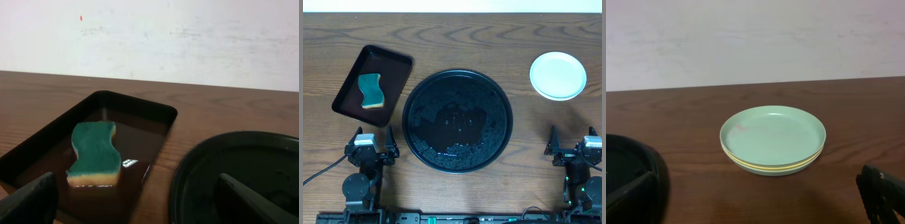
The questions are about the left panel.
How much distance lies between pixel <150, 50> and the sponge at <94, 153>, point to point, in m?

My estimate is 0.363 metres.

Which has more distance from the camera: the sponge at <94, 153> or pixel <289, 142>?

Pixel <289, 142>, I'd say.

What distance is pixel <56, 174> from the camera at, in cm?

Somewhere near 28.7 centimetres.

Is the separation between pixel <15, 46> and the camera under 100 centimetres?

yes

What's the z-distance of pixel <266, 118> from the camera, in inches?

About 18.9 inches.

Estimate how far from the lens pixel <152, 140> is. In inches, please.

14.7 inches, roughly.

